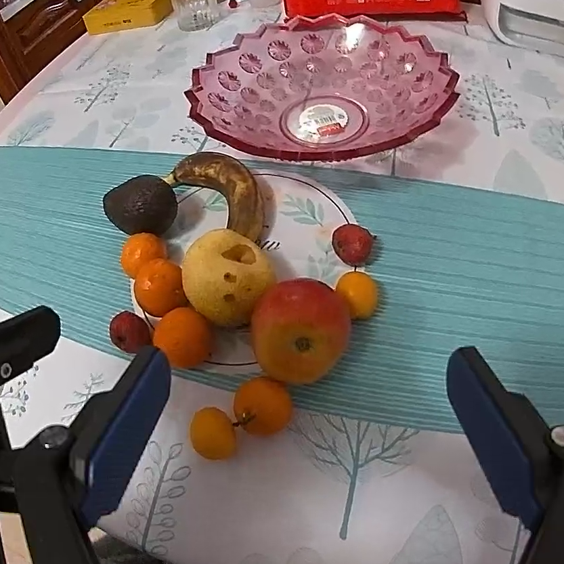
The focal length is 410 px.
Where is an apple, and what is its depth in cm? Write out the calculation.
Position in the image: (300, 323)
Endpoints: (300, 278), (300, 384)
Size in the image = 384 - 278 = 106 px
Real size ~ 6.7 cm
Depth = focal length * real size / size in the image = 410 * 6.7 / 106 = 25.9 cm
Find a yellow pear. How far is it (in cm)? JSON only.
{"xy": [225, 269], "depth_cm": 27.2}
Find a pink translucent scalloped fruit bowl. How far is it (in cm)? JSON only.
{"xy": [327, 89], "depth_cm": 47.3}
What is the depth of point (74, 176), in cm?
43.4
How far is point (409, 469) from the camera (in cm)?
23.6
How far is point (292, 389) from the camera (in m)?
0.277
